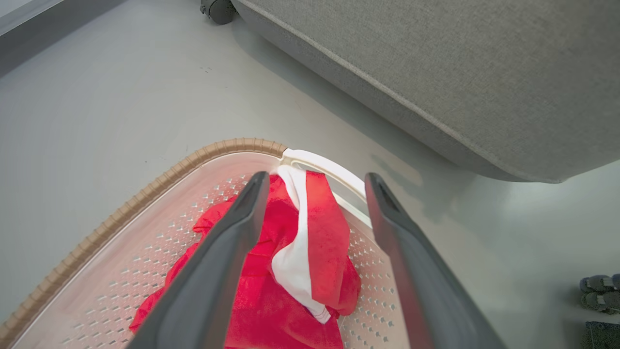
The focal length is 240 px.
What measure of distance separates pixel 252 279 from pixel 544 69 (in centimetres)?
32.1

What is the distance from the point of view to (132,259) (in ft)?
0.63

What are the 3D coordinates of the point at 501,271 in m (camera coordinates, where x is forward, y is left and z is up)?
(0.343, -0.283, -0.155)

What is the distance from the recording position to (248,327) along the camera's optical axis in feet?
0.75

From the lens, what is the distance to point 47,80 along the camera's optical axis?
1.209 feet

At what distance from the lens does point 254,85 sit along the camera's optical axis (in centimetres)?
41.6

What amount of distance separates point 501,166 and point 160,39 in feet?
1.89

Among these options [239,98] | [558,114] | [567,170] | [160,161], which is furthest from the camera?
[239,98]

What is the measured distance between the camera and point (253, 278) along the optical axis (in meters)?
0.24

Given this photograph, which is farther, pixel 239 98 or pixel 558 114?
pixel 239 98

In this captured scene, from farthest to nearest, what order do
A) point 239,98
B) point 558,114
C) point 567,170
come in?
point 239,98 → point 567,170 → point 558,114

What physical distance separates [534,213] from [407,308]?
0.47 metres

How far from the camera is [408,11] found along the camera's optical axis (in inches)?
8.47

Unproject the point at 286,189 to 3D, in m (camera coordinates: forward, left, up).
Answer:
(0.206, 0.020, -0.019)

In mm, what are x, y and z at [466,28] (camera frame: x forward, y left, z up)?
(197, -133, 118)

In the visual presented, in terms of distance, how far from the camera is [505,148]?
0.26 meters

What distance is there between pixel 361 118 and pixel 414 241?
365 mm

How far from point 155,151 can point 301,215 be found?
0.28 meters

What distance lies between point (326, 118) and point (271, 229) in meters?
0.24

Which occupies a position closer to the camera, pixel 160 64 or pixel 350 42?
pixel 350 42

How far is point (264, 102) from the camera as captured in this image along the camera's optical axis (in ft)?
1.33

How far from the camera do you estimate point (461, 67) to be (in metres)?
0.22
